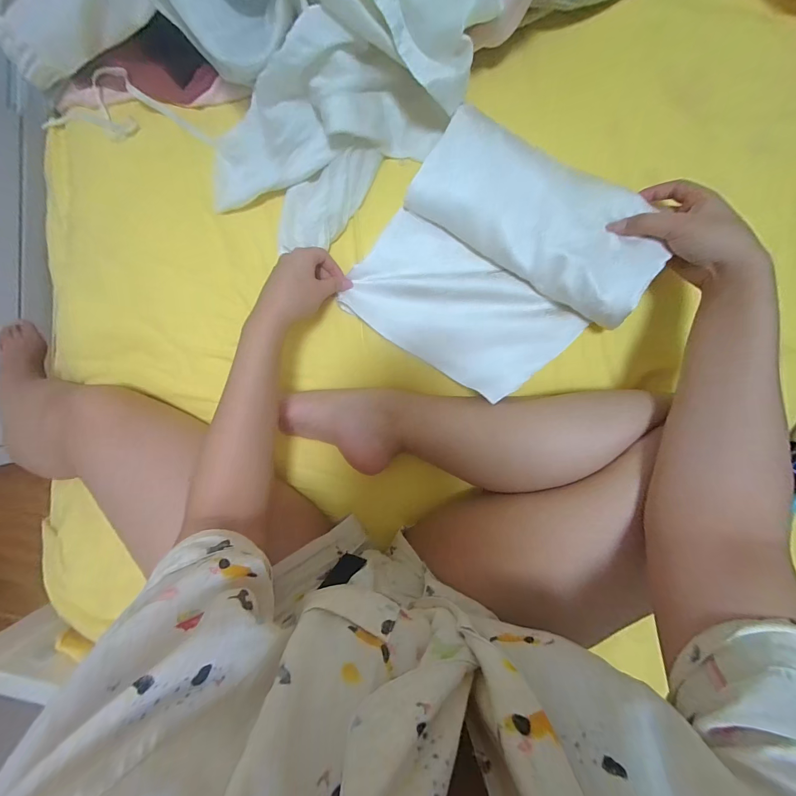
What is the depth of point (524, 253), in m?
0.370
